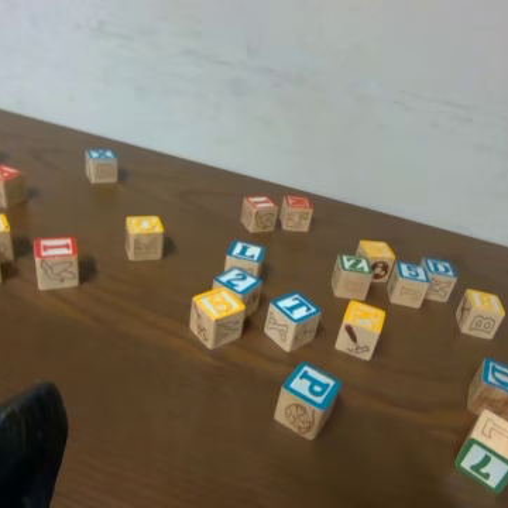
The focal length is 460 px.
- Relative to the gripper's current aim, how far over and up or down is the green-edged block at column 481, row 463? Answer in a sentence.
- The end effector points straight at the green-edged block at column 481, row 463 after shifting 5 inches to the right and 7 inches down.
- you're the gripper. is the yellow block at column 366, row 316 less than 4.6 inches from your fingertips? Reply YES or NO.
- NO
- how far do I still have to push forward to be even with the green-edged block at column 481, row 463
Answer in a sentence.
- The remaining forward travel before the fingers are even with the green-edged block at column 481, row 463 is 5 inches.
